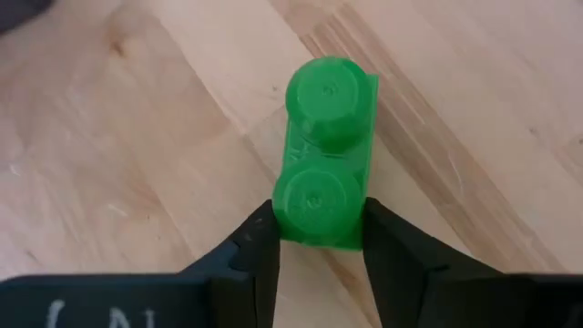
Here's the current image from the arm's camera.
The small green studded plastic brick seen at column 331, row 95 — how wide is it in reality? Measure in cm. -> 2.9 centimetres
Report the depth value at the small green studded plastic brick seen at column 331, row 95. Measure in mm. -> 88 millimetres
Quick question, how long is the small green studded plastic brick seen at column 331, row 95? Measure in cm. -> 5.8 centimetres
